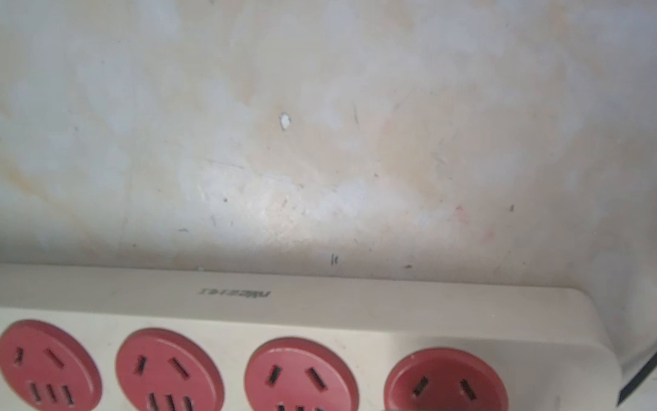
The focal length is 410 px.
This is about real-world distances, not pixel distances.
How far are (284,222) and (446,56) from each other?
74 millimetres

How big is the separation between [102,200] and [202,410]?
0.263 feet

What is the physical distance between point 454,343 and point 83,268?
14.4 cm

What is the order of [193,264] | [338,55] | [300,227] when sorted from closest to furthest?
[338,55] < [300,227] < [193,264]

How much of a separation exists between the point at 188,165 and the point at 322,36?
63mm

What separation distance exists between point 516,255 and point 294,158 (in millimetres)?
78

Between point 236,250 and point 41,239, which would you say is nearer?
point 236,250

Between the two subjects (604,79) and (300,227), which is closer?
(604,79)

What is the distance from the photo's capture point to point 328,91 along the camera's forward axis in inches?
5.06

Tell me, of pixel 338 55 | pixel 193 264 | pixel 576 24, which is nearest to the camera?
pixel 576 24

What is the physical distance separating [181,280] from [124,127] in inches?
2.04

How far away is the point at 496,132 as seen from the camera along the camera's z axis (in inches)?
4.49

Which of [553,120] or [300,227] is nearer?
[553,120]

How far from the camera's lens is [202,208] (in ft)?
0.517

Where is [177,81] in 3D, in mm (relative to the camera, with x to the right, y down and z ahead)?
(-45, -36, 145)

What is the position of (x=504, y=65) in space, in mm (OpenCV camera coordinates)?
(49, -36, 108)

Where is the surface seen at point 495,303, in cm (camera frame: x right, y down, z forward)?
(5.1, 2.8, 11.6)

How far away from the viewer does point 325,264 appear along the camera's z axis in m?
0.148

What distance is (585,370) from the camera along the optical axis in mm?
99

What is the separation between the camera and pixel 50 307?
0.506 feet

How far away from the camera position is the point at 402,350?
113 millimetres

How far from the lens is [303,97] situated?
13.2cm

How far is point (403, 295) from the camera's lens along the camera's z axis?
128 millimetres
